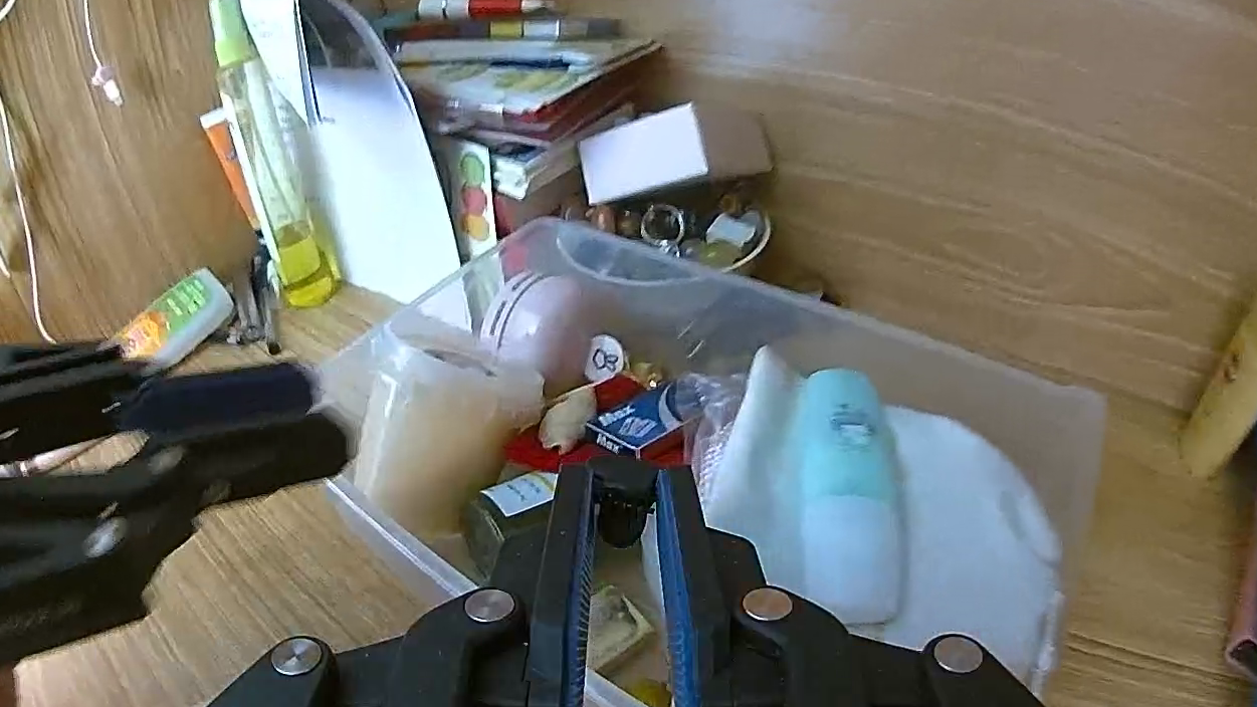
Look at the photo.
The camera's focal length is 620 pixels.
The real width of the white box at 690,144 is roughly 0.04 m.
The white box at 690,144 has a depth from the camera of 0.27 m.
